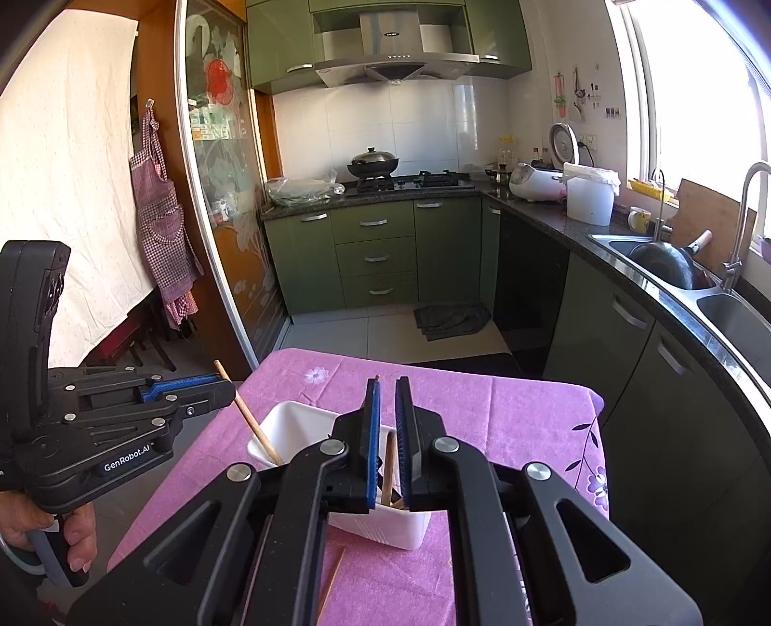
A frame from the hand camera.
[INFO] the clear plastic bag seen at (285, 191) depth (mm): 1599
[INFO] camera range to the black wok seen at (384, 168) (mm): 1632
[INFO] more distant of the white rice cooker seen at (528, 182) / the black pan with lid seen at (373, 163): black pan with lid
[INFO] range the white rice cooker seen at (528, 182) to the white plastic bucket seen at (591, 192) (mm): 355
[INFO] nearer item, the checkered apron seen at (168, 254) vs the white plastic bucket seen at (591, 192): white plastic bucket
